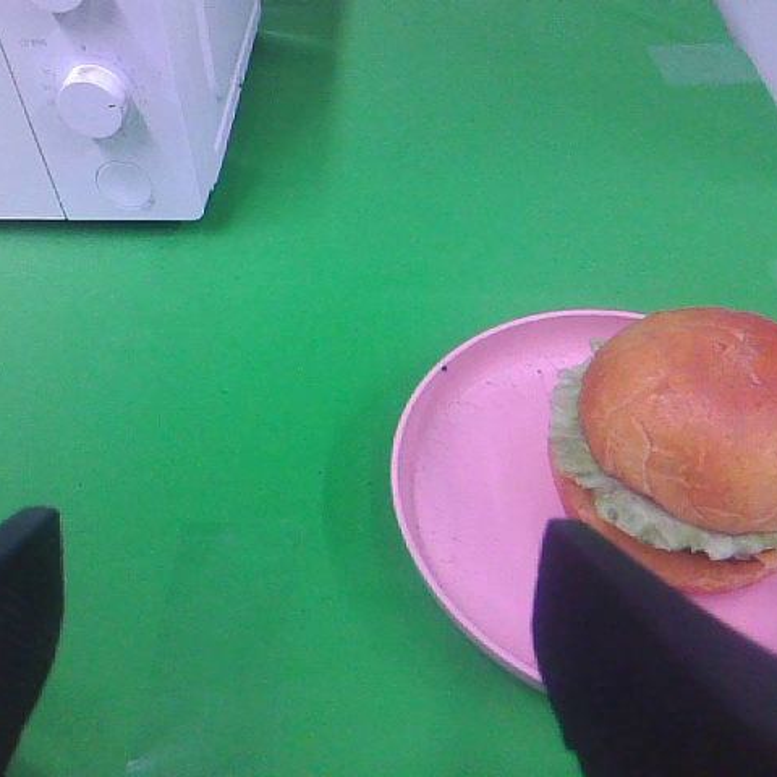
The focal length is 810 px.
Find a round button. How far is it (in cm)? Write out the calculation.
Location: (91, 96)
Edge pixels: (60, 89), (126, 111)
Apparent span = sqrt((126 - 60)^2 + (111 - 89)^2) = 70 px
True span: about 3.6 cm
Depth = focal length * true span / apparent span = 810 * 3.6 / 70 = 41.7 cm
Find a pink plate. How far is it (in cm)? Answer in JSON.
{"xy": [473, 486], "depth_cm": 38.5}
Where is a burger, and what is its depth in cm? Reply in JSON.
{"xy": [688, 421], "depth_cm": 27.1}
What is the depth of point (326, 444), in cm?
42.5
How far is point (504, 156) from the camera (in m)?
0.558
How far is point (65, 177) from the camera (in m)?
0.496
